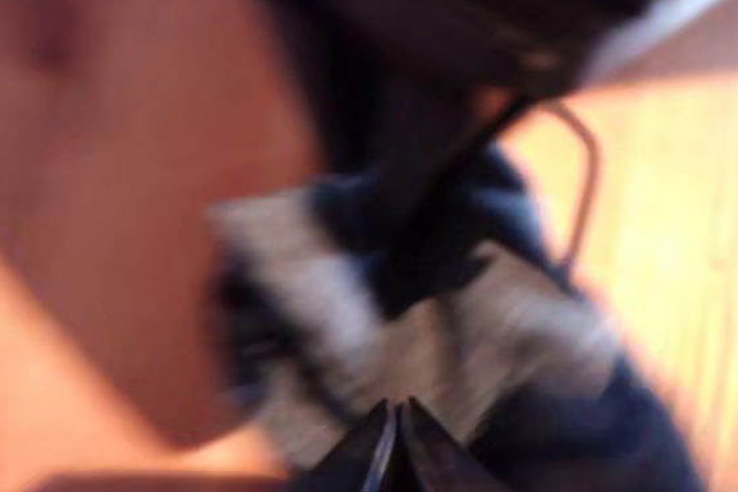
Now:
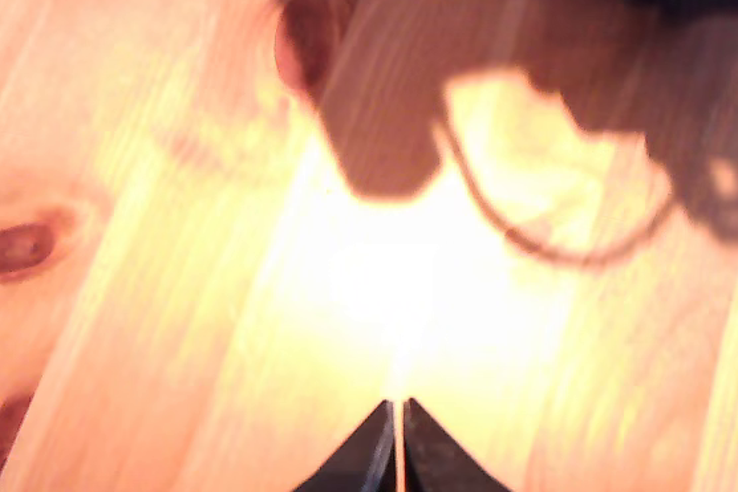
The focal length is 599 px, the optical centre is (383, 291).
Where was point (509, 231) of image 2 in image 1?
hidden
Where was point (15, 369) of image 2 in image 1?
out of view
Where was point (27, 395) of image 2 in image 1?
out of view
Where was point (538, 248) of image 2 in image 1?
hidden
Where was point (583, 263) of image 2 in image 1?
hidden
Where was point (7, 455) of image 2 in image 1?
out of view
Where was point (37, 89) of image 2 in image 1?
out of view
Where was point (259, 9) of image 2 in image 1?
out of view
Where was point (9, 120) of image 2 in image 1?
out of view
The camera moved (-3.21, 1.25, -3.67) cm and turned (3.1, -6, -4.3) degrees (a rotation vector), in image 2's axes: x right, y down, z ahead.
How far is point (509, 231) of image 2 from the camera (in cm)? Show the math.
Match in image 1: hidden, so can't triangulate
Estimated depth ≈ 18.7 cm
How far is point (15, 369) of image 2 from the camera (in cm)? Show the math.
Match in image 1: out of view, so can't triangulate
Estimated depth ≈ 17.2 cm
